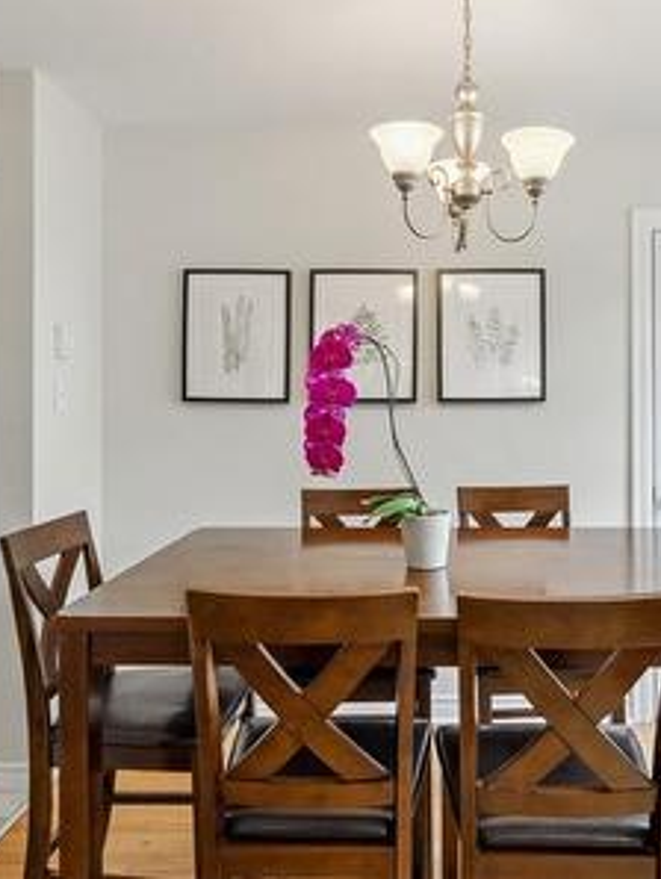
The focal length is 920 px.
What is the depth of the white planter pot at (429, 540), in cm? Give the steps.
Opposite edges: (426, 510), (426, 571)
Actual span ≈ 14.7 cm
Apparent span = 571 - 510 = 61 px
Distance = focal length × actual span / apparent span = 920 × 14.7 / 61 = 221.7 cm
